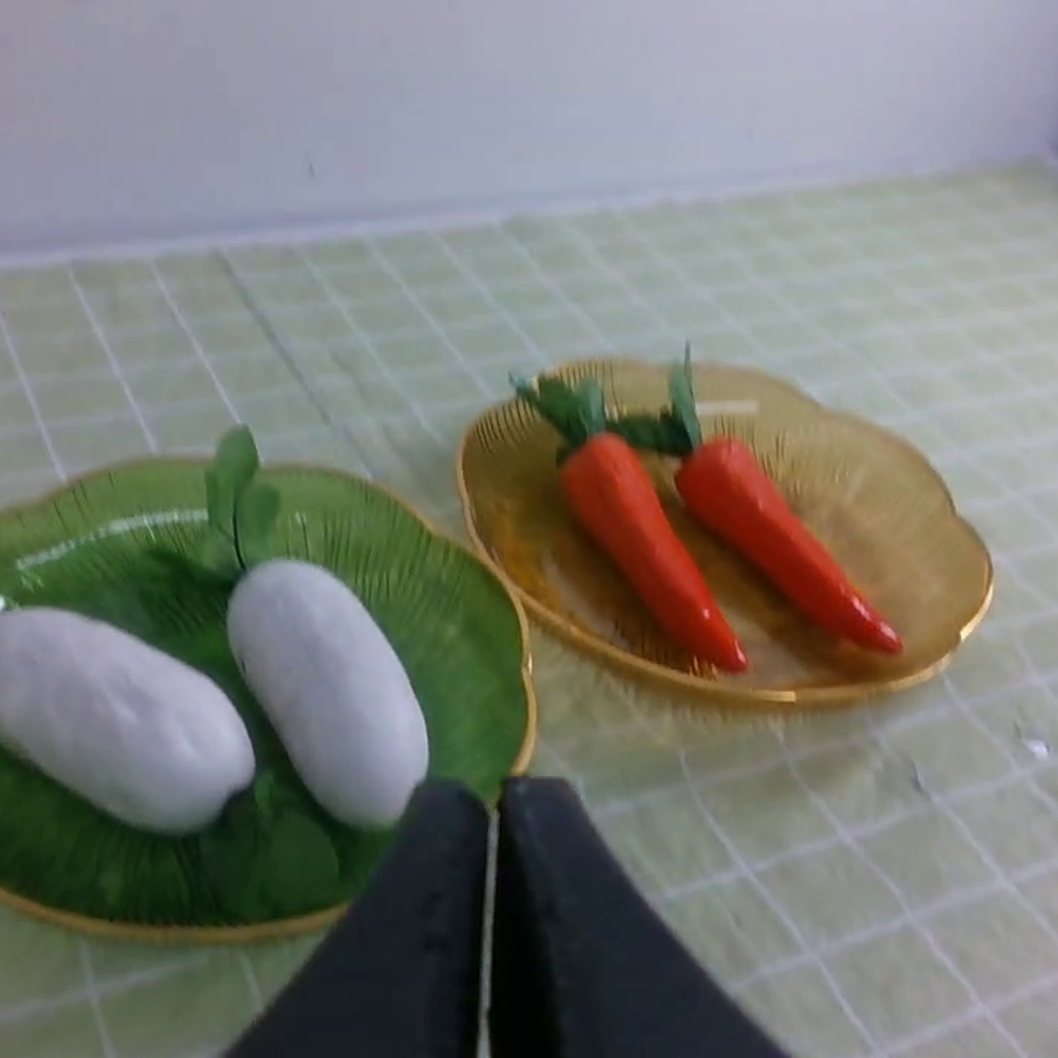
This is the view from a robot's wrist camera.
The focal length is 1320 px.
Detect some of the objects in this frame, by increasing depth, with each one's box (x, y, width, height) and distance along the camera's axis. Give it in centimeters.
- white radish: [228, 560, 201, 269], 47.6 cm
- red carrot: [514, 378, 234, 294], 62.6 cm
- red carrot: [629, 347, 273, 307], 64.2 cm
- yellow plate: [457, 360, 536, 351], 66.5 cm

